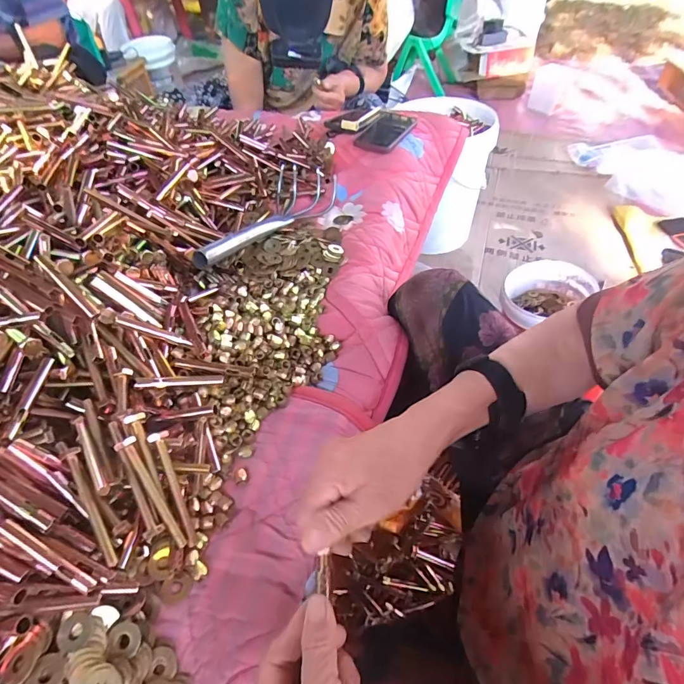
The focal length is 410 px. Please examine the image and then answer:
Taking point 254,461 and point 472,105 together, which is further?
point 472,105

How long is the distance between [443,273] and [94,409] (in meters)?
0.42

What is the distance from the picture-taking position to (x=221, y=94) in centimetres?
129.2

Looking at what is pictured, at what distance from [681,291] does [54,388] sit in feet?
1.76

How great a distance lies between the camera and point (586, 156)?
169.0 cm

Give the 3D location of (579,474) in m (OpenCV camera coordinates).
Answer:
(0.165, 0.092, 0.285)

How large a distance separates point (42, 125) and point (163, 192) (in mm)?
253

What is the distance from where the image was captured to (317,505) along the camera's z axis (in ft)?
0.94

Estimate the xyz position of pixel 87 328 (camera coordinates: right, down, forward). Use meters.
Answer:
(-0.263, -0.014, 0.424)

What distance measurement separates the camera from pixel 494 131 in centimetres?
110.0

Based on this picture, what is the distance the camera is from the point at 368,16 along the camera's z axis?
1060mm

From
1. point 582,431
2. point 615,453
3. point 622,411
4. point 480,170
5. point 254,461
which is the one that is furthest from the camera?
point 480,170

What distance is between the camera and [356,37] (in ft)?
3.62

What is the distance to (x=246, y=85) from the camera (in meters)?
1.21

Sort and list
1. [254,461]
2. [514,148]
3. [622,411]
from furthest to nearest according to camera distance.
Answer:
[514,148] > [254,461] > [622,411]

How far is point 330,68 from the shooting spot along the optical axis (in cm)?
112.8

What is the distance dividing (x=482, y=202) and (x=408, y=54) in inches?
53.99

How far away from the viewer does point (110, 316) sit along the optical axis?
44.1cm

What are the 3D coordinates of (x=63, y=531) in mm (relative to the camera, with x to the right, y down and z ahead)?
(-224, 152, 329)

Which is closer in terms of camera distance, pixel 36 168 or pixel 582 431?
pixel 582 431

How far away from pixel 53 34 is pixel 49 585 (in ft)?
6.31

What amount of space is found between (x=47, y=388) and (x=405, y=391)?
42.5 centimetres

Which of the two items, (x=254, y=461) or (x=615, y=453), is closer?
(x=615, y=453)
